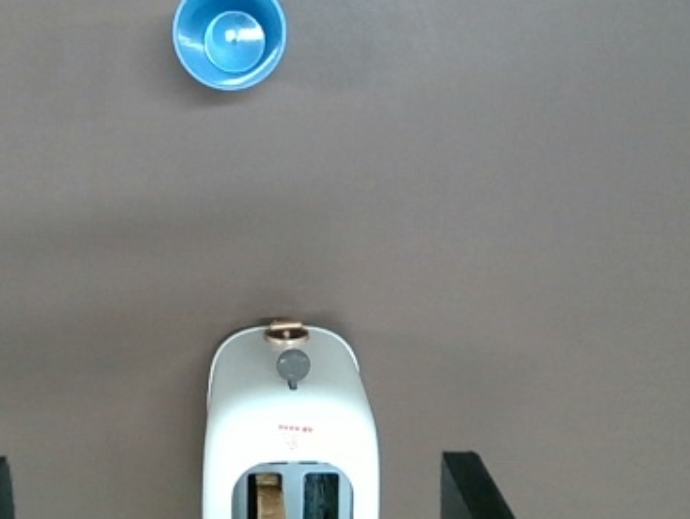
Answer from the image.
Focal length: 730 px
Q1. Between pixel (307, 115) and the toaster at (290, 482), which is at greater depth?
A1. Pixel (307, 115)

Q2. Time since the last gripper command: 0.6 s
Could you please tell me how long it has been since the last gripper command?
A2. It has been 0.6 s since the last gripper command.

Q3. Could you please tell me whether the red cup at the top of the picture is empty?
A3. The cup at the top is actually blue rather than red, and it looks empty.

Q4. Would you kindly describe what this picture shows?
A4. The picture shows a white toaster with something brown in one of its slots and a blue cup on a plain greyish-brown surface, with dark gripper fingers at the bottom edge.

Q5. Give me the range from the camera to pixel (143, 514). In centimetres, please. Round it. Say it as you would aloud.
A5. Seventy-one centimetres

